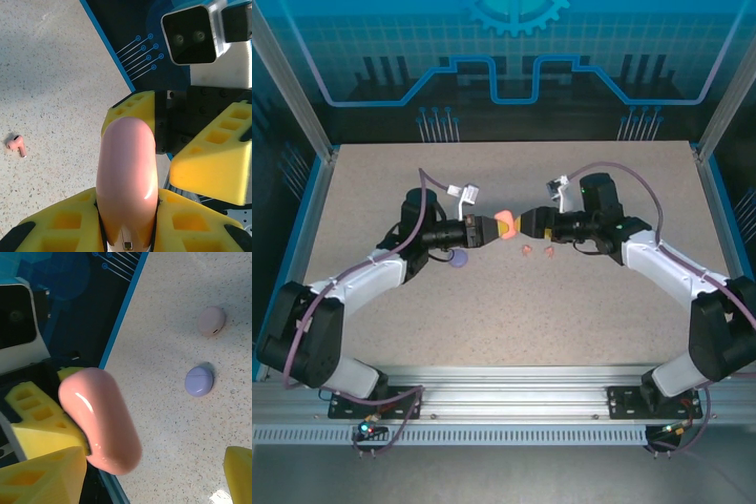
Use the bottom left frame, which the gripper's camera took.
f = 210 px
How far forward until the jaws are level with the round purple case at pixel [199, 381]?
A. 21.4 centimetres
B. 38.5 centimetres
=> A
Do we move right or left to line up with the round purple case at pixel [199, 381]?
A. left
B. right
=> B
